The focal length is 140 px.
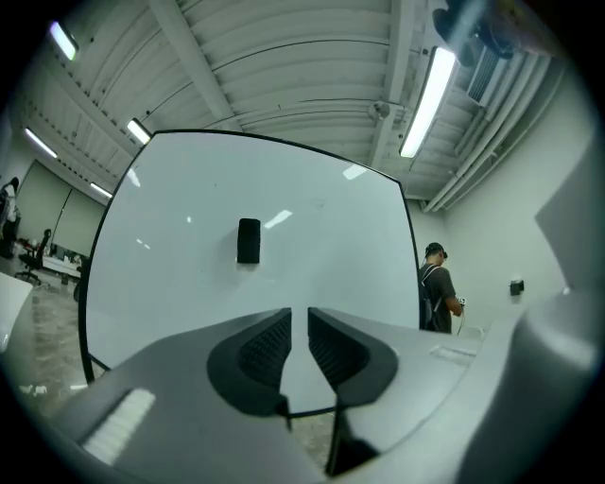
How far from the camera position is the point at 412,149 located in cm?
109.5

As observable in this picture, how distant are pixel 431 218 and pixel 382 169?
1295 millimetres

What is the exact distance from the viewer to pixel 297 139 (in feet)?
4.761

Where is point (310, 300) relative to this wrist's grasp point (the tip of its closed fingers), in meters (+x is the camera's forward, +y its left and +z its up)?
(0.217, -0.012, -0.087)

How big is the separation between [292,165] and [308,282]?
14.10 inches

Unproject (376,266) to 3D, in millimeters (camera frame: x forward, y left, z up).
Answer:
(404, -228, -75)

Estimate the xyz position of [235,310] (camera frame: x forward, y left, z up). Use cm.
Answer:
(27.7, 14.4, -15.1)

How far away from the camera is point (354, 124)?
3.922 feet

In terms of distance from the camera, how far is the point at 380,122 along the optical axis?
104.5 centimetres

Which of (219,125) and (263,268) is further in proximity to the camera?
(219,125)

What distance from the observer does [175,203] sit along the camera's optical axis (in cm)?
29.9

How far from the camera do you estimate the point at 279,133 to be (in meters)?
1.389

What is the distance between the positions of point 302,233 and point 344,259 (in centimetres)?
13.6

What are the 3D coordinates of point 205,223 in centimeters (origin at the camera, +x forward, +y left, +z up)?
(31.1, 23.7, 4.4)

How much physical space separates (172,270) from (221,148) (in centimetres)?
39.0

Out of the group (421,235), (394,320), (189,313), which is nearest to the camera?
(189,313)

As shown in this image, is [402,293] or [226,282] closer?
[226,282]

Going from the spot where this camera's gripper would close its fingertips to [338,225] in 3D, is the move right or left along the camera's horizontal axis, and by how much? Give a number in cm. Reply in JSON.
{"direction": "right", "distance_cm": 10.0}

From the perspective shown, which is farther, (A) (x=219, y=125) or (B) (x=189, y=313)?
(A) (x=219, y=125)

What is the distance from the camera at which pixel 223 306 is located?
0.272 meters

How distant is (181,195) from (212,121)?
148.5 centimetres

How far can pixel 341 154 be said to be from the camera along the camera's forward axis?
160.0 cm

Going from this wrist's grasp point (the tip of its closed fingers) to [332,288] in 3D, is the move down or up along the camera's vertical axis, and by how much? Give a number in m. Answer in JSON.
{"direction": "down", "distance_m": 0.067}

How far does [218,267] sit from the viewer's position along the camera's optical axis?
293mm

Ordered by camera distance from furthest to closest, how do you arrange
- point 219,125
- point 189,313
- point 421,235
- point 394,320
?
point 421,235, point 219,125, point 394,320, point 189,313

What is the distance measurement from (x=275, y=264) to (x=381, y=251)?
0.332 m

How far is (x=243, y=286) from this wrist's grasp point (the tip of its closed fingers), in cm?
23.7
